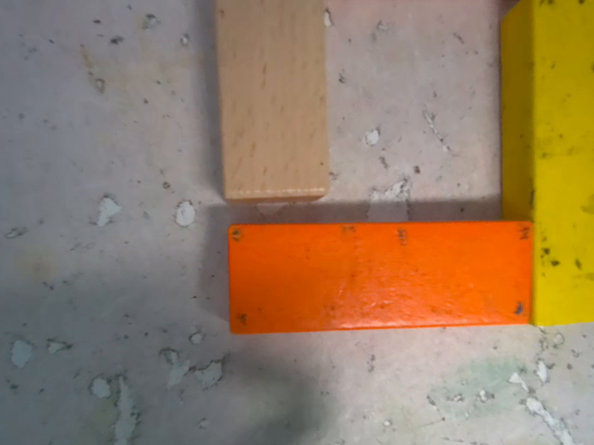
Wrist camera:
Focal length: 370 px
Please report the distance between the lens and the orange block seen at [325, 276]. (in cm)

10.4 cm

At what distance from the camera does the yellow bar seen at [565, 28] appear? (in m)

0.104 m

